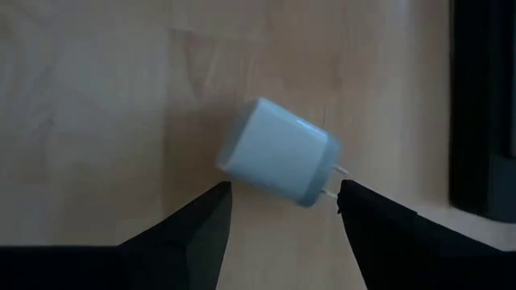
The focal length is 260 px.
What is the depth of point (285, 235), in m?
0.13
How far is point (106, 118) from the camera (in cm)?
10.9
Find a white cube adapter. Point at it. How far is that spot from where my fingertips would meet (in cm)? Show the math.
Where the fingertips would meet: pixel (285, 190), depth ≈ 10.9 cm
White cube adapter: pixel (280, 152), depth ≈ 9.4 cm
Forward = object depth - fingertip depth = 9.4 - 10.9 = -1.5 cm
Right of the fingertips ≈ -0.3 cm
Down from the fingertips ≈ -1.6 cm
Straight-line distance = √(forward² + right² + down²) = √((-1.5)² + (-0.3)² + (-1.6)²) = 2.2 cm
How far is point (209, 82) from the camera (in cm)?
12.1
